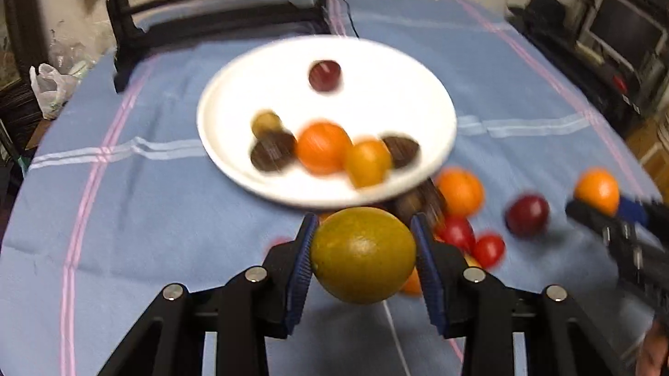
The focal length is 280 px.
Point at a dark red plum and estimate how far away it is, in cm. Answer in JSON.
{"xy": [325, 75], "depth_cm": 29.7}
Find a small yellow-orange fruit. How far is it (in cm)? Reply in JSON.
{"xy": [368, 162], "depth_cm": 20.2}
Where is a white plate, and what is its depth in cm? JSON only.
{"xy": [221, 107], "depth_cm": 26.7}
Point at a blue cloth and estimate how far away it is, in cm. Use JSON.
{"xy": [138, 217], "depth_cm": 18.6}
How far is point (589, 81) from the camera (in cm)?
80.2
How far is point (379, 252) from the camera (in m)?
0.090
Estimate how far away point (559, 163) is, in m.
0.287
